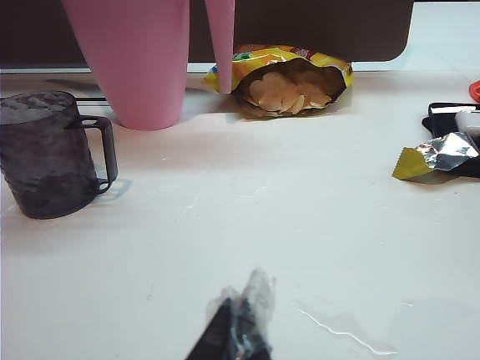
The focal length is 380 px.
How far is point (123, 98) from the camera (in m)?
0.478
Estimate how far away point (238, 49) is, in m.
0.607
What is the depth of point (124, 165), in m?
0.432
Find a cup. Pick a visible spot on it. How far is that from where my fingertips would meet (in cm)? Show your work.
Where the fingertips would meet: at (236, 306), depth ≈ 9.6 cm
Cup: at (47, 167), depth ≈ 32.9 cm
Ahead = object depth − fingertip depth = 32.9 − 9.6 = 23.3 cm
Right of the fingertips ≈ -18.5 cm
Down from the fingertips ≈ -2.9 cm
Total distance = √(ahead² + right² + down²) = √(23.3² + (-18.5)² + (-2.9)²) = 29.9 cm
